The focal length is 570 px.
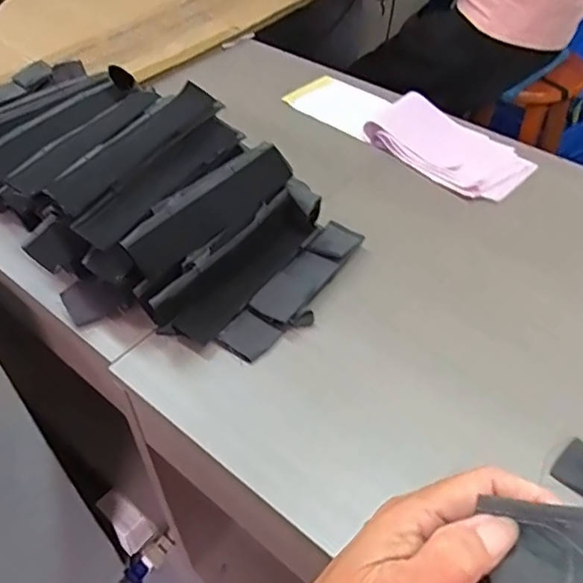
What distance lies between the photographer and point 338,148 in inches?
31.17

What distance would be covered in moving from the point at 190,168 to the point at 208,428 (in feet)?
0.837

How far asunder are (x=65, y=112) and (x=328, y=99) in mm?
368

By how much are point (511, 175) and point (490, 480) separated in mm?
571

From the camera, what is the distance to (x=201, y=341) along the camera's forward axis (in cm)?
53.8

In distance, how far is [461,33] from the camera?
3.691 ft

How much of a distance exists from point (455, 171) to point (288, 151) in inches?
9.20

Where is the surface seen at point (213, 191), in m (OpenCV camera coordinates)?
(-0.074, -0.094, 0.540)

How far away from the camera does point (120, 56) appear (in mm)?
933

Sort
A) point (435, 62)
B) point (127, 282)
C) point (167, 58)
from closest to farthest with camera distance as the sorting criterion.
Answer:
point (127, 282) → point (167, 58) → point (435, 62)

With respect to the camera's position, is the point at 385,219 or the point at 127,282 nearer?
the point at 127,282

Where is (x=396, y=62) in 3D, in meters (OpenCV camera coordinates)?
(0.220, -0.481, 1.192)

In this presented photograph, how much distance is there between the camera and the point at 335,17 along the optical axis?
1.816 meters

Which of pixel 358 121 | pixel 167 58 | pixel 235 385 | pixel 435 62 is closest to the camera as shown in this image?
pixel 235 385

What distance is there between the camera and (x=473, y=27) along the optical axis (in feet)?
3.700

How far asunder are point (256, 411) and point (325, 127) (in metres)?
0.418

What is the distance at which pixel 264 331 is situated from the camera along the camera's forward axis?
0.539 meters

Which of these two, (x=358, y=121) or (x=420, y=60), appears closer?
(x=358, y=121)

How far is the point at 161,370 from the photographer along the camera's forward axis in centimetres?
54.1

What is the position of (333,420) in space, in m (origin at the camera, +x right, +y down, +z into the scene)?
(0.045, 0.138, 0.610)

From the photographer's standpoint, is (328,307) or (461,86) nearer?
(328,307)

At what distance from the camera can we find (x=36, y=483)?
2.229ft

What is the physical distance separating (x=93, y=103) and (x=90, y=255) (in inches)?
8.73
